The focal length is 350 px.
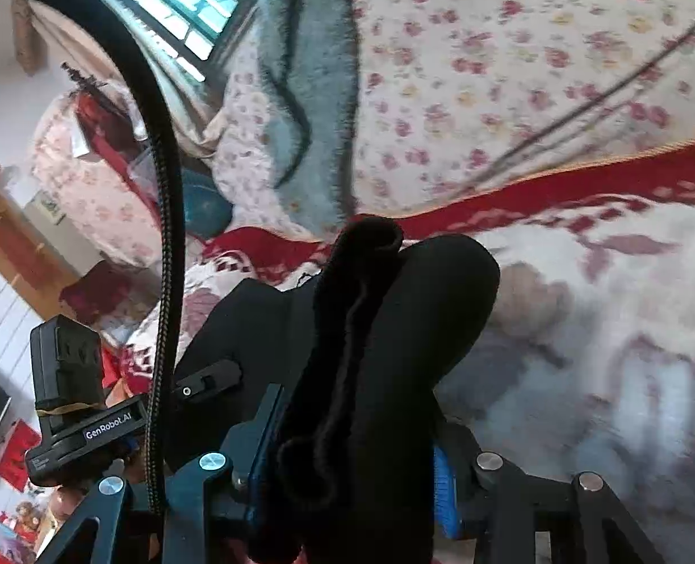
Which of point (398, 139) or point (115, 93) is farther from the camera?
point (115, 93)

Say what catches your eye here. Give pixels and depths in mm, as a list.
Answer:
- floral quilt (538, 62): 312 mm

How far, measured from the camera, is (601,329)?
0.156m

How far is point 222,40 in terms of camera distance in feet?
3.434

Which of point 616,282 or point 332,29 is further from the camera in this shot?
point 332,29

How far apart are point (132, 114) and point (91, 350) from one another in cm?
137.6

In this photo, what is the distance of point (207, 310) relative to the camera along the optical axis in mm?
727

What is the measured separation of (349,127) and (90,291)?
1500 mm

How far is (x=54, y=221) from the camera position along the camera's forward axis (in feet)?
5.149

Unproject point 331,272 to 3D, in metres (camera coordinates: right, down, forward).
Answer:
(-0.005, -0.003, 0.110)

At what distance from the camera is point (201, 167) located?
4.422 ft

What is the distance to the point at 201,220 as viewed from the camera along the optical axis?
1261mm

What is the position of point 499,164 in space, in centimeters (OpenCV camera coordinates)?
(19.4, -15.2, 40.1)

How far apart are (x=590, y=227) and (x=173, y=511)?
0.306 m

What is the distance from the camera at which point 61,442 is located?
0.455ft

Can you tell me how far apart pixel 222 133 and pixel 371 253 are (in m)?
1.121

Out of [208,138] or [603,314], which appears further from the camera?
[208,138]

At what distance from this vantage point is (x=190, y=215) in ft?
3.960
